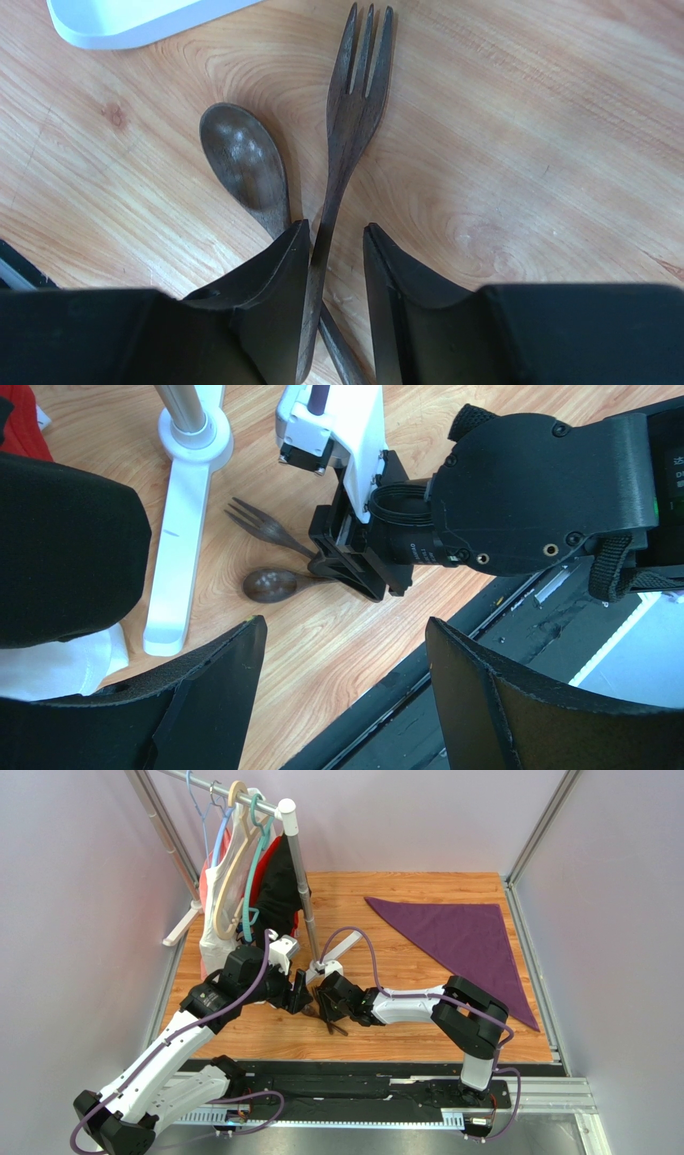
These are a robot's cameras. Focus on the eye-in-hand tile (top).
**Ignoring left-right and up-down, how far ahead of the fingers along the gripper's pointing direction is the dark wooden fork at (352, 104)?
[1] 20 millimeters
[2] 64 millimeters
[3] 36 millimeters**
[3] 36 millimeters

